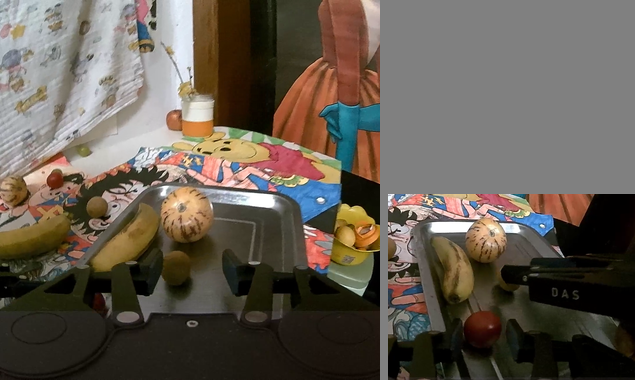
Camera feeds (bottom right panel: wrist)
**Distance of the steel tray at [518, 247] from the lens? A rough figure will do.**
~31 cm

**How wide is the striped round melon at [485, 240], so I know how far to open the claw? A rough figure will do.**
~5 cm

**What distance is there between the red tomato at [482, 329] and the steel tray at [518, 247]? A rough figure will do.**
~19 cm

